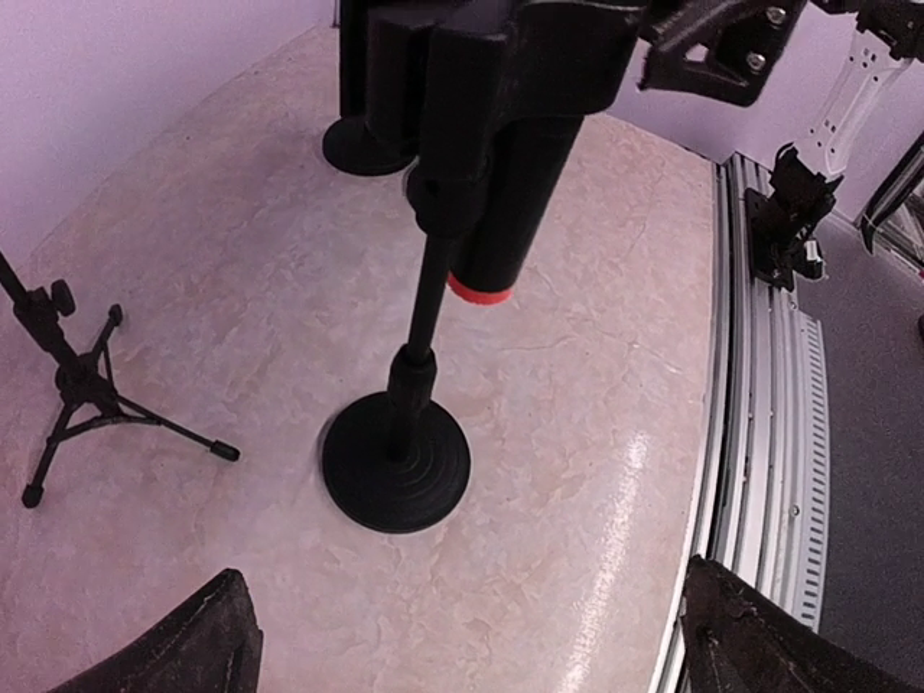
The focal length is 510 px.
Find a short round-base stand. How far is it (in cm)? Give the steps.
Pixel: (402, 497)
Endpoints: (322, 462), (469, 462)
Span in pixels = 469 − 322 = 147 px
Real span ≈ 10.8 cm
Depth = focal length × real span / span in pixels = 510 × 10.8 / 147 = 37.5 cm
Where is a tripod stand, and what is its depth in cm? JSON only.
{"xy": [81, 386], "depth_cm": 27.8}
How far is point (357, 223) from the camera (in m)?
0.498
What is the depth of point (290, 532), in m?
0.331
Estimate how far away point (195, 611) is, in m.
0.073
